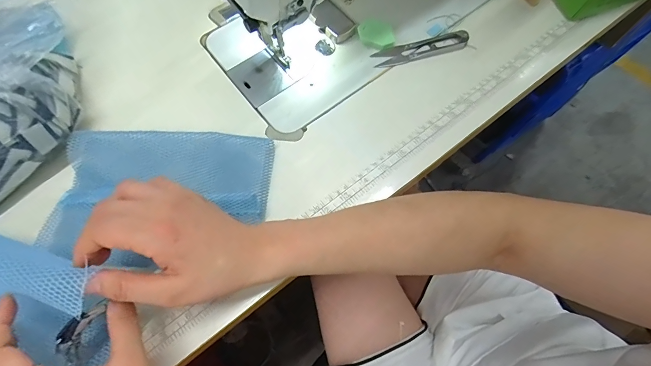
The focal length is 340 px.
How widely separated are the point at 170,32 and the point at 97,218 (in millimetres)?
294

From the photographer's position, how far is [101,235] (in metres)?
0.232

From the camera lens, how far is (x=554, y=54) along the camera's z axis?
0.441m

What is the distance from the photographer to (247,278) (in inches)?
10.44

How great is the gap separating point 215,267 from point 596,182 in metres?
1.238

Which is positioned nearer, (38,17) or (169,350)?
(169,350)

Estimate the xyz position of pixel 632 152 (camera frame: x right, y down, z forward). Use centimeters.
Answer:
(98.6, -9.8, 108.1)

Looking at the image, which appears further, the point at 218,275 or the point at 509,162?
the point at 509,162

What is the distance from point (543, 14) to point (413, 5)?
0.158 m

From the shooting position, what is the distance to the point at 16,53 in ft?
1.011

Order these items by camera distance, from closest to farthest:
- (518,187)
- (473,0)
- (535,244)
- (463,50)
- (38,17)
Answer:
1. (535,244)
2. (38,17)
3. (463,50)
4. (473,0)
5. (518,187)

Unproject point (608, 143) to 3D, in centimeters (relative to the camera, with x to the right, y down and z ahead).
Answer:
(90.0, -12.5, 107.0)

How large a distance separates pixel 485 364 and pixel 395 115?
32.6 cm

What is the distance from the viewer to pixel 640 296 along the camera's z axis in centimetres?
23.1

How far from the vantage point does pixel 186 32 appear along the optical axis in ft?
1.420

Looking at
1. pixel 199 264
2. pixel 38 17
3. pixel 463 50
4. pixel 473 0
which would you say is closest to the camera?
pixel 199 264

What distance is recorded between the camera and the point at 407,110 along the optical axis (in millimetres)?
468

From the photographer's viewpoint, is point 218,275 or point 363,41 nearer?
point 218,275

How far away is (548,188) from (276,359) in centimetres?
96.6

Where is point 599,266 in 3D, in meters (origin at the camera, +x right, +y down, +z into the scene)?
(0.200, 0.061, 0.246)

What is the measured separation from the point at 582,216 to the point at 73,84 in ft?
1.681

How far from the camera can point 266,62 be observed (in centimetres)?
40.4

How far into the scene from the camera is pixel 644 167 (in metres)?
1.063
